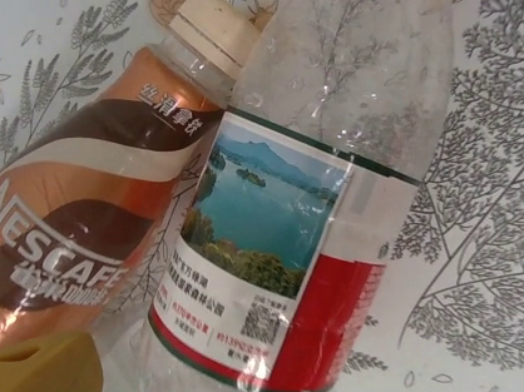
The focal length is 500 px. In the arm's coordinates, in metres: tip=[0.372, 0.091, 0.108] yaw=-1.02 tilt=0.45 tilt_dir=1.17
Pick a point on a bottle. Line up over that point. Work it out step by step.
Bottle: pixel (55, 234)
Going straight down, the gripper lands at: (367, 288)
Error right in the picture: about -0.098 m
Error up in the picture: about 0.011 m
Picture right, in the arm's axes = (cos(yaw), sin(yaw)) = (cos(-1.02), sin(-1.02)) = (0.523, -0.852)
Picture up, in the arm's axes = (-sin(yaw), cos(yaw)) = (0.852, 0.523)
Move = error right * picture right + error up * picture up = -0.098 * (0.523, -0.852) + 0.011 * (0.852, 0.523) = (-0.042, 0.089) m
Target = tip + move = (0.372, 0.091) + (-0.042, 0.089) = (0.330, 0.180) m
Length of the move = sqrt((-0.042)^2 + 0.089^2) = 0.098 m
Already lined up (within 0.02 m)? 0.098 >= 0.02, so no
